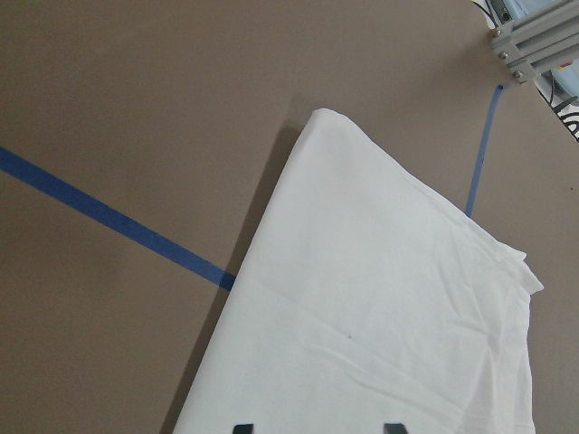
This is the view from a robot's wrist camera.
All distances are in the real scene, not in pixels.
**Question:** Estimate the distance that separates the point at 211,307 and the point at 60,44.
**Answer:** Around 0.170 m.

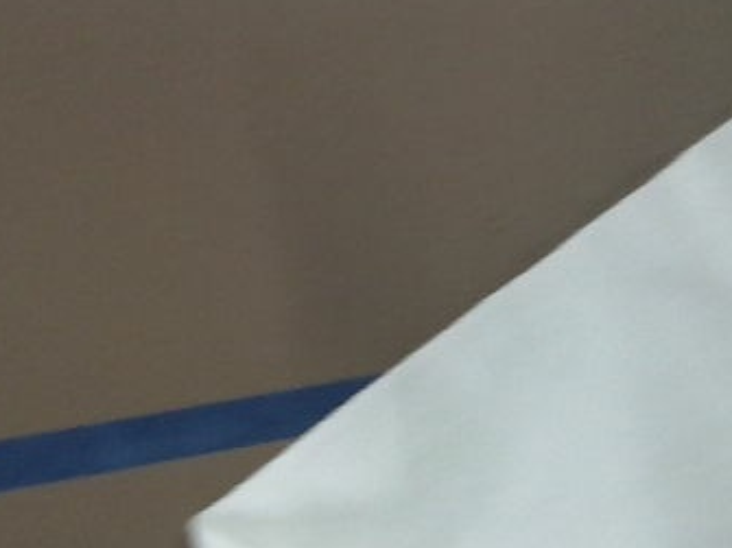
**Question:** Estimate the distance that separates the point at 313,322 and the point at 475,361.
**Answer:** Around 0.036 m.

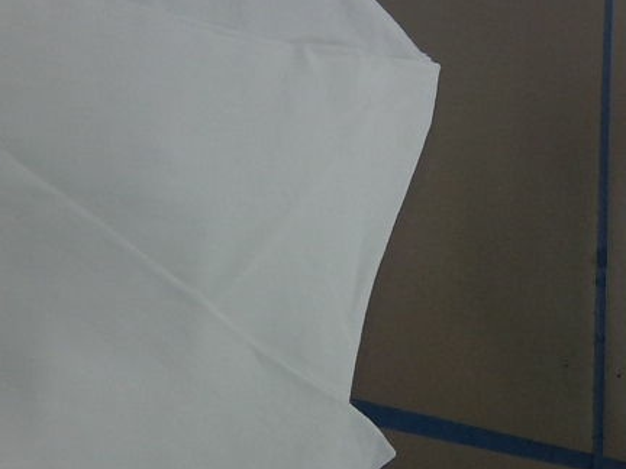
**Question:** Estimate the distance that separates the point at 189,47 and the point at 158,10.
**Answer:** Around 0.018 m.

